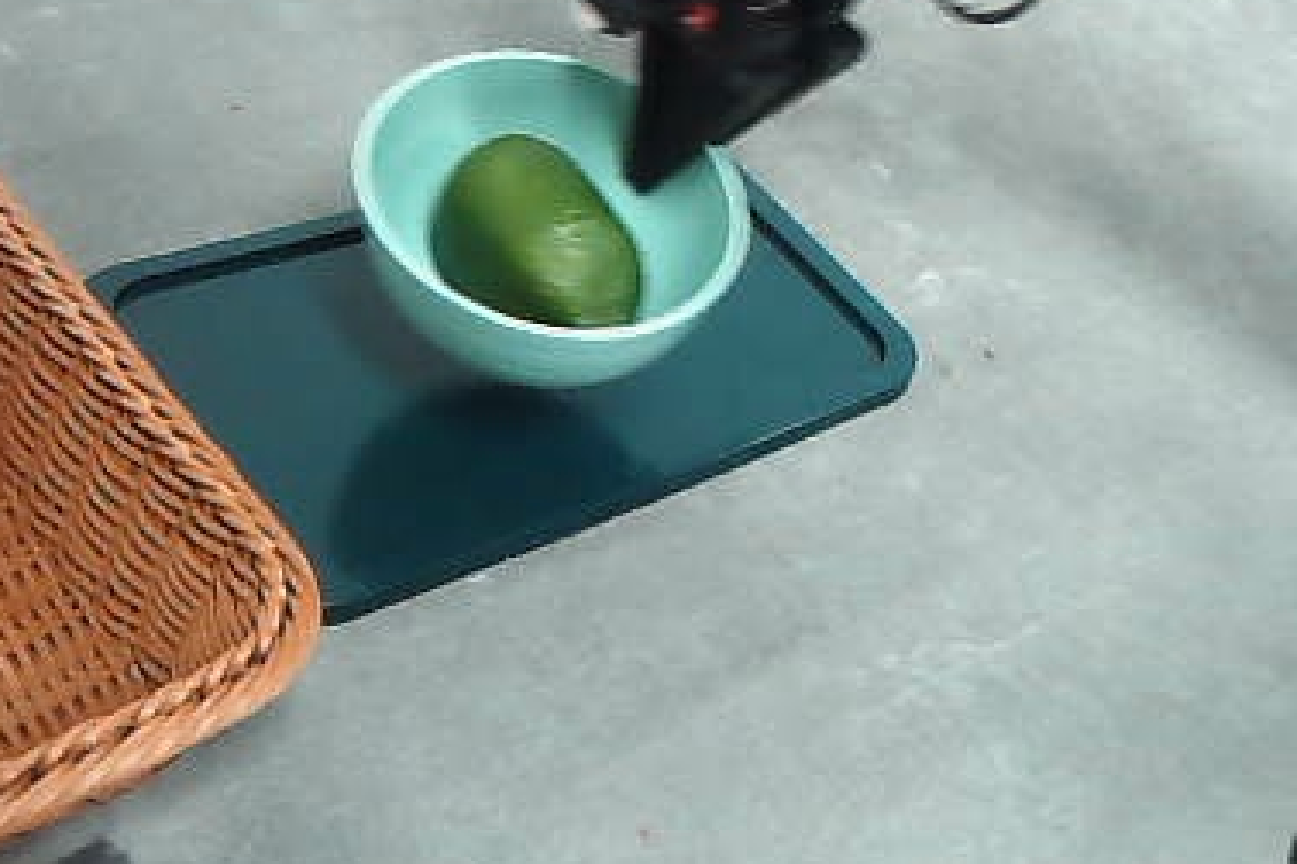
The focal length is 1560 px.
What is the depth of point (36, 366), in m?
0.440
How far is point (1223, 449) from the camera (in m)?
0.601
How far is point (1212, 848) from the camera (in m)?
0.472
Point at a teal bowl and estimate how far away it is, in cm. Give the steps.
Pixel: (452, 104)
Opposite edges: (379, 101), (686, 328)
Span in pixels = √((686 − 379)² + (328 − 101)²) = 382 px
Real span ≈ 12.3 cm
Depth = focal length × real span / span in pixels = 1560 × 12.3 / 382 = 50.2 cm
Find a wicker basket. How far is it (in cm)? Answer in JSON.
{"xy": [60, 593], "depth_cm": 43.4}
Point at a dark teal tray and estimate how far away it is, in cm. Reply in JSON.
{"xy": [411, 473], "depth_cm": 50.2}
